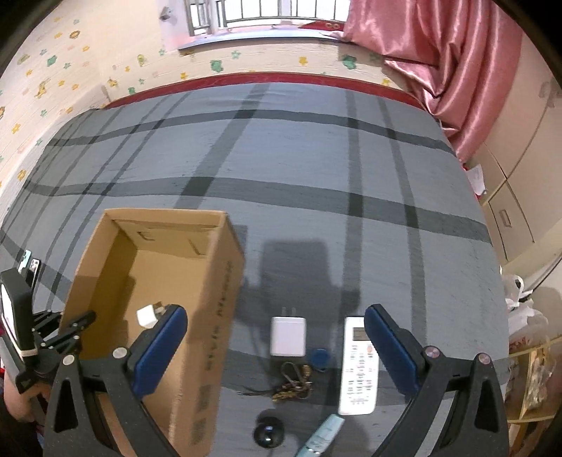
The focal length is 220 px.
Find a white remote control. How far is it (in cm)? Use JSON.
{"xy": [359, 366], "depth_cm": 22.6}
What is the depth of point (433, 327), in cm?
24.8
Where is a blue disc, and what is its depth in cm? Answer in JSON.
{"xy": [320, 359], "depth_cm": 24.7}
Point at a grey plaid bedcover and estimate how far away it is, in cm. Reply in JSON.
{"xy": [299, 169], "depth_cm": 41.8}
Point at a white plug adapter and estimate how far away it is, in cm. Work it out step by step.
Location: (288, 336)
Edge pixels: (270, 336), (306, 337)
Size in the image = sqrt((306 - 270)**2 + (337 - 336)**2) = 36 px
Actual size ~ 4.4 cm
Depth = focal length * actual size / size in the image = 220 * 4.4 / 36 = 26.9 cm
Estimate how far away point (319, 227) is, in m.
0.347
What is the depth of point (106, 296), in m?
0.259
